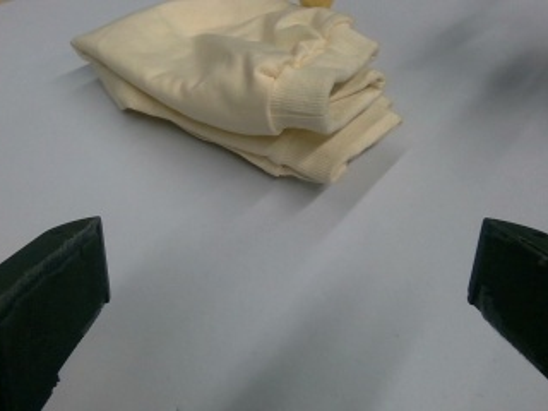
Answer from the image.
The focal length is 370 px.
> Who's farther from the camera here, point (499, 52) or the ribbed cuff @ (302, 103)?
Point (499, 52).
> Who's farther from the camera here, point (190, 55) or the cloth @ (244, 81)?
Point (190, 55).
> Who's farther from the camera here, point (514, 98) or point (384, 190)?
Point (514, 98).
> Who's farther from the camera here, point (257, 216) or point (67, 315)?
Point (257, 216).
